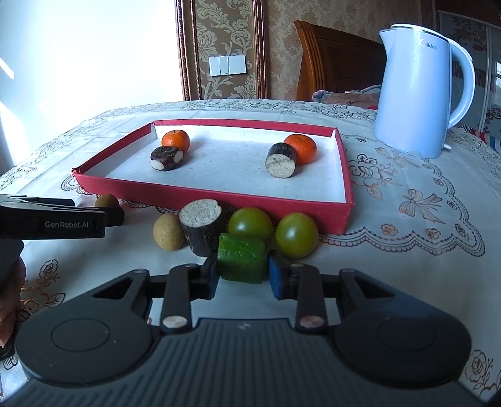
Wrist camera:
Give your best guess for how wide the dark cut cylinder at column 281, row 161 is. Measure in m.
Something like 0.033 m.

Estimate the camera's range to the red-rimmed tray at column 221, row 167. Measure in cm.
Estimated at 29.2 cm.

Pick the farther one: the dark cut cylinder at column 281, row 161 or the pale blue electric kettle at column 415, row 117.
The pale blue electric kettle is farther.

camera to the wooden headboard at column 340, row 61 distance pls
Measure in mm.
I'd estimate 1113 mm.

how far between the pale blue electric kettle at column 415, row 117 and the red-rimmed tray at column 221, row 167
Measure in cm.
My estimate is 33.1 cm.

